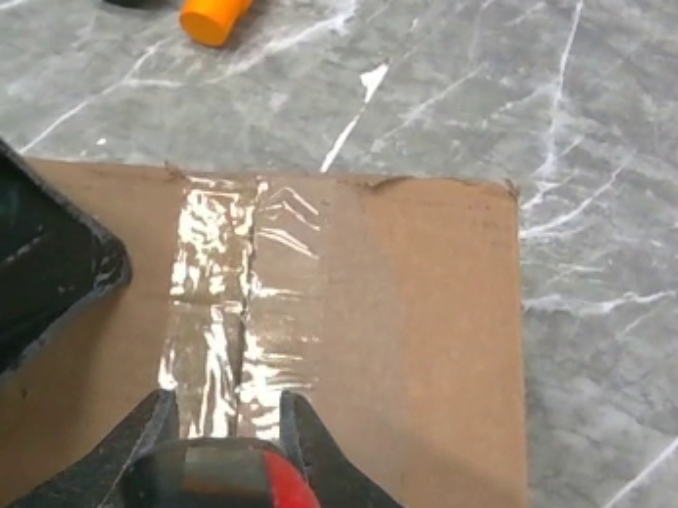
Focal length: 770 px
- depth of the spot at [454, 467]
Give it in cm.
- 20.9 cm
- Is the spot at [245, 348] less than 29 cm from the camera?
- Yep
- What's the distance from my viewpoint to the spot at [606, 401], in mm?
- 328 mm
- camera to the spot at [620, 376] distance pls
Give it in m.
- 0.334 m
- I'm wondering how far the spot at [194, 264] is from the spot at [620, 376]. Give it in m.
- 0.199 m
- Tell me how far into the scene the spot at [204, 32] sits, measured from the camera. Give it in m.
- 0.380 m
